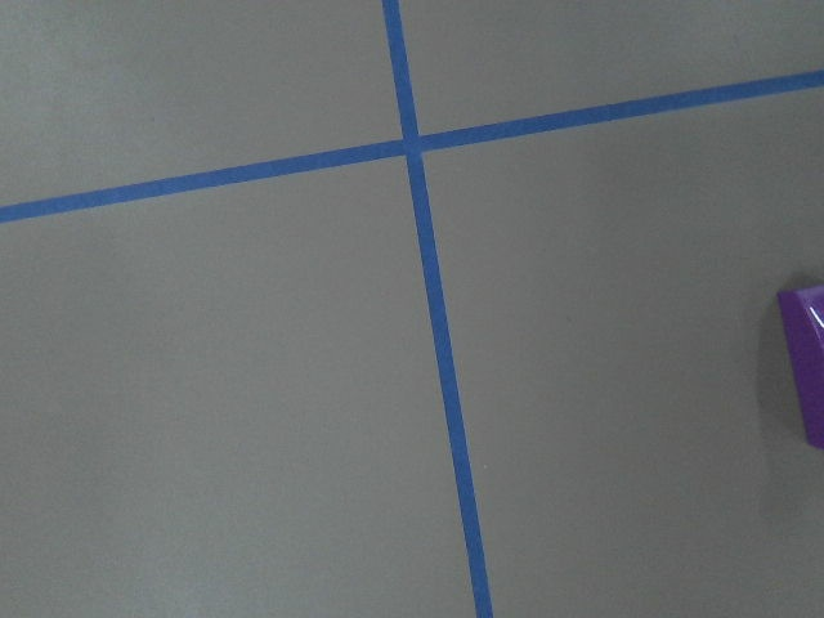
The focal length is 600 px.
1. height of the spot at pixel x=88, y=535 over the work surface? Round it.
It's 0 in up.
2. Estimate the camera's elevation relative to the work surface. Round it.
The camera is at 15 in.
